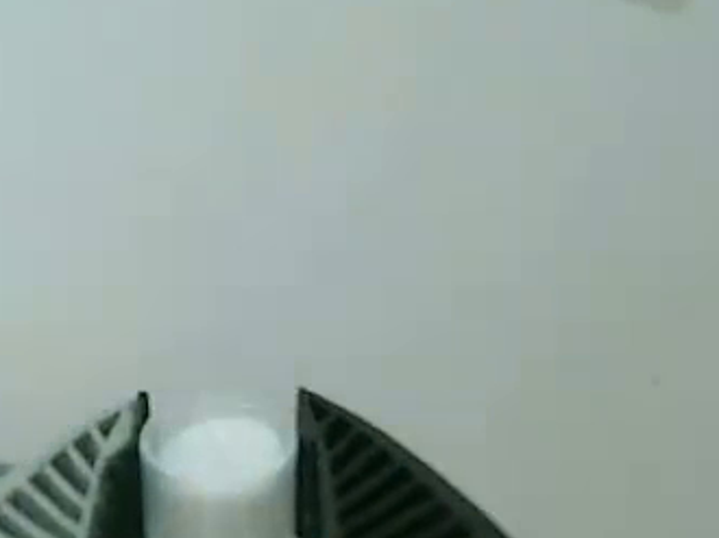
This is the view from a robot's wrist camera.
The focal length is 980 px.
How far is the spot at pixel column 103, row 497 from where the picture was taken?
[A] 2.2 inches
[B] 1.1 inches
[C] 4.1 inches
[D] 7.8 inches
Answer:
C
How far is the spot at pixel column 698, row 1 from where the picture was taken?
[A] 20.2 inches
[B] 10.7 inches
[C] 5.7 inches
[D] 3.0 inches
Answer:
A
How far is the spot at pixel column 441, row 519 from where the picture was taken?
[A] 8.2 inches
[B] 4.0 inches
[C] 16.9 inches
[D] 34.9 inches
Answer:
B
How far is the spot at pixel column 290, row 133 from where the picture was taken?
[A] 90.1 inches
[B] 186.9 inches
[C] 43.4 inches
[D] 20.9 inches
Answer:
D
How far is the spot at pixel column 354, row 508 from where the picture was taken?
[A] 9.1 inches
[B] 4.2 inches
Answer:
B
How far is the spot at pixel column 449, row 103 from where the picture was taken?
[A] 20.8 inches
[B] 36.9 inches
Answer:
A
